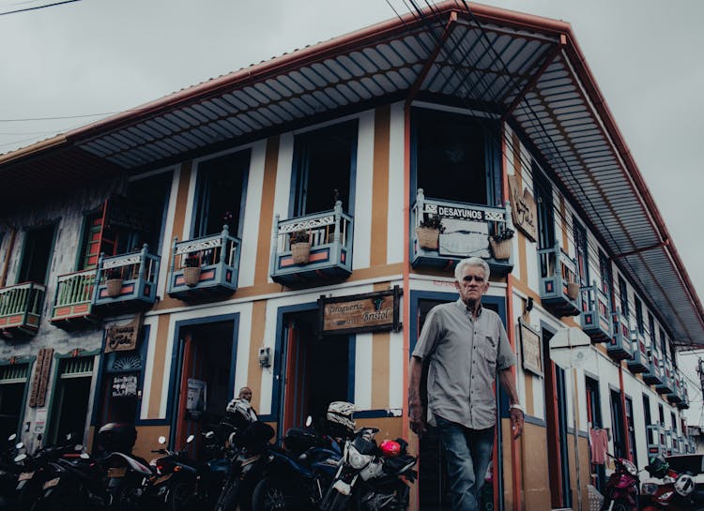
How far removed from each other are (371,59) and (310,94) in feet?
5.42

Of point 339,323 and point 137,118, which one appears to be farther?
point 137,118

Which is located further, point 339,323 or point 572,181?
point 572,181

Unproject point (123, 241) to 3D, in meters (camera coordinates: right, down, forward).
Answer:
(-5.49, -0.34, 15.07)

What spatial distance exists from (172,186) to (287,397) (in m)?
6.06

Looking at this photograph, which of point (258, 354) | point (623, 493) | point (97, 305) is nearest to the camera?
point (623, 493)

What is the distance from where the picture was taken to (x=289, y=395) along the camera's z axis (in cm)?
1142

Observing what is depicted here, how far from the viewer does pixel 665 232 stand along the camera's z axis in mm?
17891

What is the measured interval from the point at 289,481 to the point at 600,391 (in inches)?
424

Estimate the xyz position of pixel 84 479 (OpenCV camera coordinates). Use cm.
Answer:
(-357, 300, 838)

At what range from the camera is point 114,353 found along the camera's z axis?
13945 millimetres

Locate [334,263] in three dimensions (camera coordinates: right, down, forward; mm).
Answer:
(-302, 131, 10914)

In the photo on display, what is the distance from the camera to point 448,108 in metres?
11.7

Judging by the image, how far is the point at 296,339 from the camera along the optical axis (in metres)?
11.8

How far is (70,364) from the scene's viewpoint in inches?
582

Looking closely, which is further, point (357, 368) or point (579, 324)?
point (579, 324)

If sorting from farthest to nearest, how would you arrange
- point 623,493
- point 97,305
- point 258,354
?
point 97,305
point 258,354
point 623,493

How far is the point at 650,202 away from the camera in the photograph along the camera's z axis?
16.0 m

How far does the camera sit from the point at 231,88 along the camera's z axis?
39.1 feet

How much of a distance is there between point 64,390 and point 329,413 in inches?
384

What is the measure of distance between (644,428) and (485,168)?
43.2 feet

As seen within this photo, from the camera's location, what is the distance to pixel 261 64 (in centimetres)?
1145

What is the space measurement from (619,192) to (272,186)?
8646 mm
